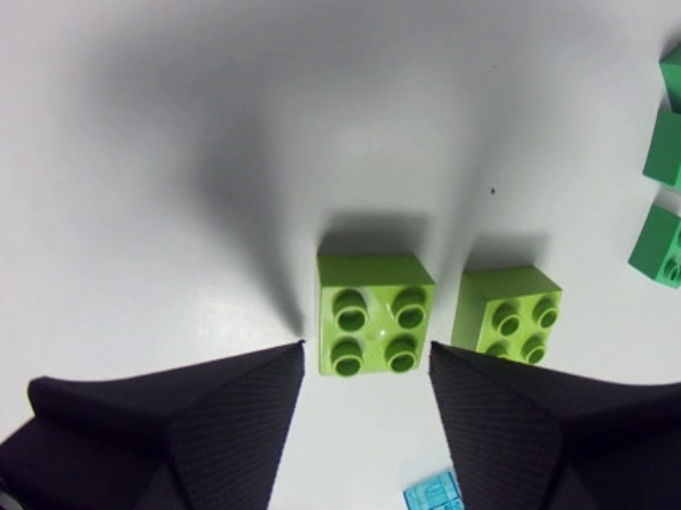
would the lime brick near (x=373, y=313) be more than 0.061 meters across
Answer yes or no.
No
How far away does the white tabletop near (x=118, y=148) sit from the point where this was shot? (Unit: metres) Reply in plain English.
Roughly 0.080 meters from the viewpoint.
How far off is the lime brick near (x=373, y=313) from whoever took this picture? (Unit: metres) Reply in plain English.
Approximately 0.095 meters.
